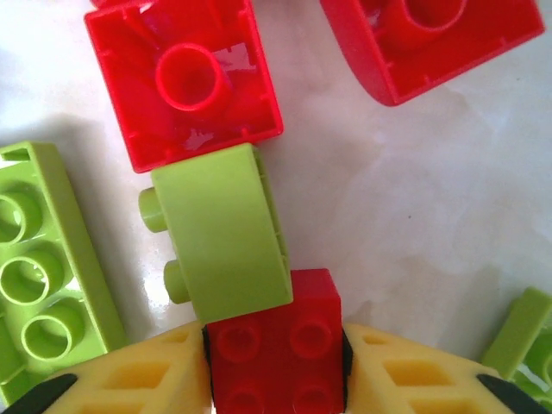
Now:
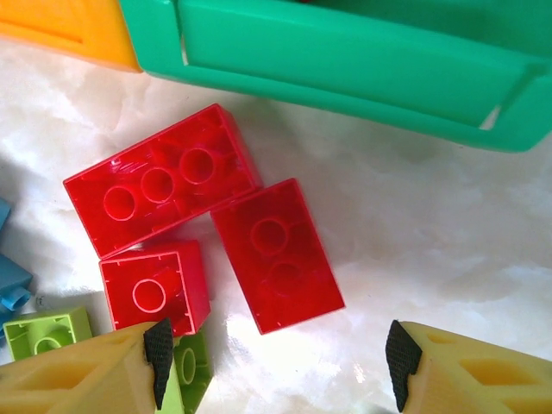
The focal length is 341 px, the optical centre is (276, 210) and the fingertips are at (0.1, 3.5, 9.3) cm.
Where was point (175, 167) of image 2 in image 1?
out of view
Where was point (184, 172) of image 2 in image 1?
out of view
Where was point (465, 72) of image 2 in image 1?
out of view
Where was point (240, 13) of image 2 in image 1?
out of view
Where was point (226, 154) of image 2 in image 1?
out of view
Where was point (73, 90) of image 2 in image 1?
out of view
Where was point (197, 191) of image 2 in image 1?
out of view
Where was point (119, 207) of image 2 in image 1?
out of view
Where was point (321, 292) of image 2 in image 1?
[494, 16]
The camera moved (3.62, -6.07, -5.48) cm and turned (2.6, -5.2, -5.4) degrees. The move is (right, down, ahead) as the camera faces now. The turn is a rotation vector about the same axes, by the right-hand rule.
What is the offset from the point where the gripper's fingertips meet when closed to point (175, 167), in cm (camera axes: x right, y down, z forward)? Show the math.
Match in image 1: out of view, so can't triangulate
Estimated depth ≈ 12.0 cm
Right of the camera = (x - centre x) * depth / focal length = (175 - 276) * 12.0 / 341 = -3.6 cm
Down from the camera = (y - centre y) * depth / focal length = (167 - 210) * 12.0 / 341 = -1.5 cm
Offset = (right, down, depth) - fingertips = (-3.6, -1.5, 12.0) - (0.1, 3.5, 9.3) = (-3.7, -5.0, 2.7) cm
Is that point where the fingertips would close? no
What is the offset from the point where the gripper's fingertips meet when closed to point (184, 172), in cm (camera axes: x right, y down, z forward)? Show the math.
Match in image 1: out of view, so can't triangulate
Estimated depth ≈ 11.7 cm
Right of the camera = (x - centre x) * depth / focal length = (184 - 276) * 11.7 / 341 = -3.2 cm
Down from the camera = (y - centre y) * depth / focal length = (172 - 210) * 11.7 / 341 = -1.3 cm
Offset = (right, down, depth) - fingertips = (-3.2, -1.3, 11.7) - (0.1, 3.5, 9.3) = (-3.3, -4.8, 2.4) cm
Is that point where the fingertips would close? no
